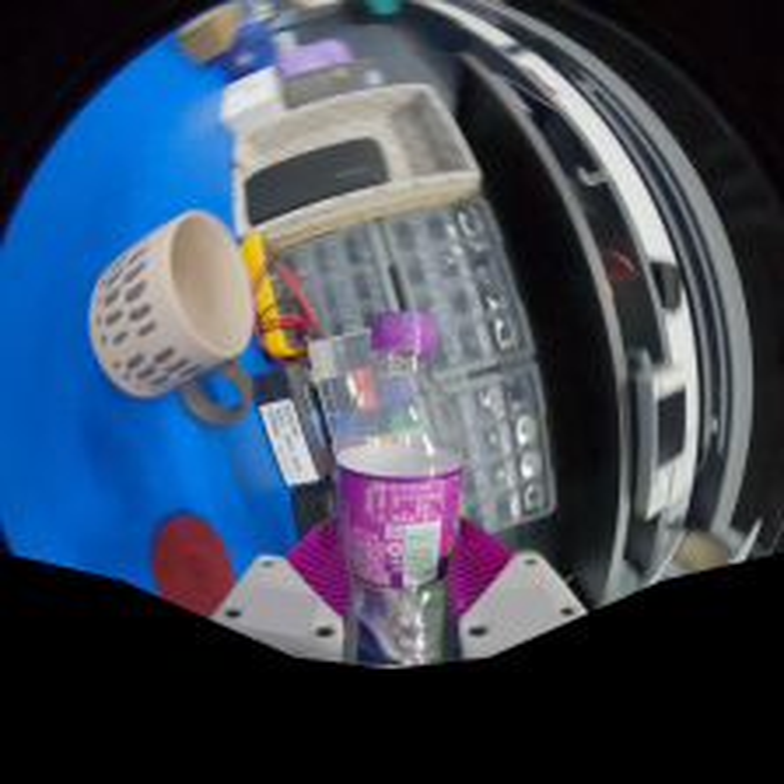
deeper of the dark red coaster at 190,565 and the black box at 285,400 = the black box
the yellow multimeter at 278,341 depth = 36cm
